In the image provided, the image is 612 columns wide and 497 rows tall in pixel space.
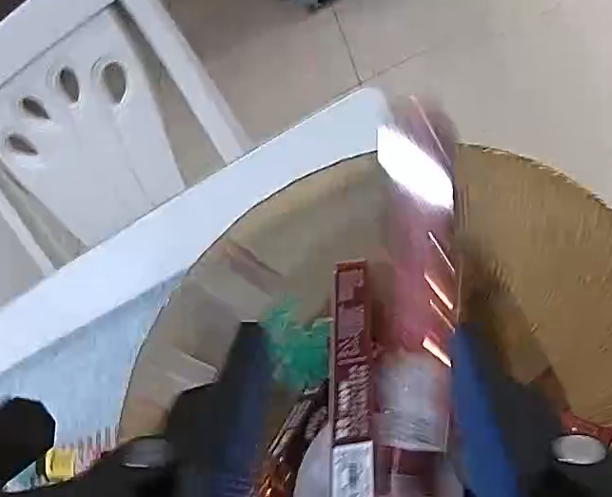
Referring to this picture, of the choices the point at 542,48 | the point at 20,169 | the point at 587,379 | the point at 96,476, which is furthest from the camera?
the point at 542,48

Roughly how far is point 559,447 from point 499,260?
0.661ft

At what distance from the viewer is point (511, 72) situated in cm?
137.4

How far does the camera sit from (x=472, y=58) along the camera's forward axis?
1.465 meters

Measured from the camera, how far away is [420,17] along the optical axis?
166.9cm

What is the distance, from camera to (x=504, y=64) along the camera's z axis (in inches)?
54.91

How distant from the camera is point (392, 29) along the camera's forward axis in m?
1.710

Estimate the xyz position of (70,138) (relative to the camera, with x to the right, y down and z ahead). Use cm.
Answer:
(-31.2, -13.8, 71.5)

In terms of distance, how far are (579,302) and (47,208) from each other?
2.420ft

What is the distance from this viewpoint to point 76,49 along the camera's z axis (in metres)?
0.625

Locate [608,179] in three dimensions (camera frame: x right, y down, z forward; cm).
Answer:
(62.6, -13.3, 108.7)

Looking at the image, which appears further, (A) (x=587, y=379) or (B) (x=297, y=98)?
(B) (x=297, y=98)

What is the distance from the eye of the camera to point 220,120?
2.193 ft

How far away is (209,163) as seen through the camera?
0.791 metres

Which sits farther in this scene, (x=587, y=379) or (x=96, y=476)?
(x=587, y=379)

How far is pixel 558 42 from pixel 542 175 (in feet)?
4.320

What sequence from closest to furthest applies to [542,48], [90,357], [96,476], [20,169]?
[96,476]
[90,357]
[20,169]
[542,48]

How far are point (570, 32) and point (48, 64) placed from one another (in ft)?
4.182

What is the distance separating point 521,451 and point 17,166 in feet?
2.588

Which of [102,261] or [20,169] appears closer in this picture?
[102,261]

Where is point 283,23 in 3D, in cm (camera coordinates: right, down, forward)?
(-9.3, -82.9, 204.6)

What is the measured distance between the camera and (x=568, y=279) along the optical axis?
239 millimetres

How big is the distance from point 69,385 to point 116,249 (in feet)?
0.437
